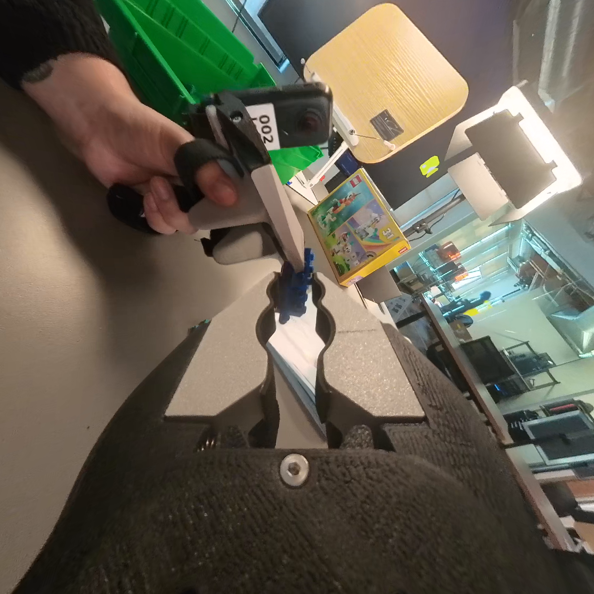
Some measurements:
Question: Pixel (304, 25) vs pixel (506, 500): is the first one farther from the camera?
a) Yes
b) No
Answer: a

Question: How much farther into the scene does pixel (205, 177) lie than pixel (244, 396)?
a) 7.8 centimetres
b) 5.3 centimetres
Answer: a

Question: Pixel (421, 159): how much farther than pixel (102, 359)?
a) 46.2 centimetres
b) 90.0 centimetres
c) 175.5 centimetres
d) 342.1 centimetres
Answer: c

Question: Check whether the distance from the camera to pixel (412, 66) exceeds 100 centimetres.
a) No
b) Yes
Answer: a

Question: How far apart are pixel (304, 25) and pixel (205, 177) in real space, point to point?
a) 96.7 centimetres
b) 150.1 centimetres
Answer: b

